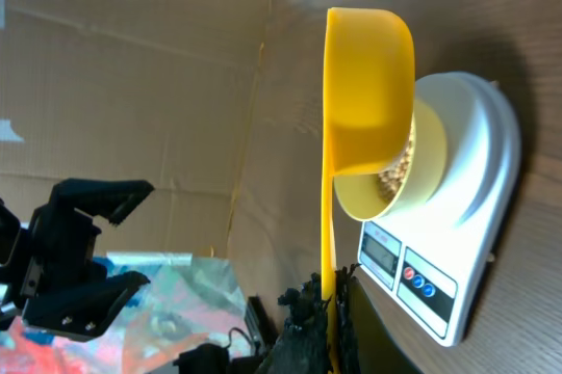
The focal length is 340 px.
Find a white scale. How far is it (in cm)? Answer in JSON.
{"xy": [426, 244], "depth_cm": 29.9}
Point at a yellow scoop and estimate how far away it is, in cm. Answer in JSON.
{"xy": [368, 56], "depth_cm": 11.2}
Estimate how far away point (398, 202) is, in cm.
24.9
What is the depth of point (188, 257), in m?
1.07
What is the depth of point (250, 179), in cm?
92.3
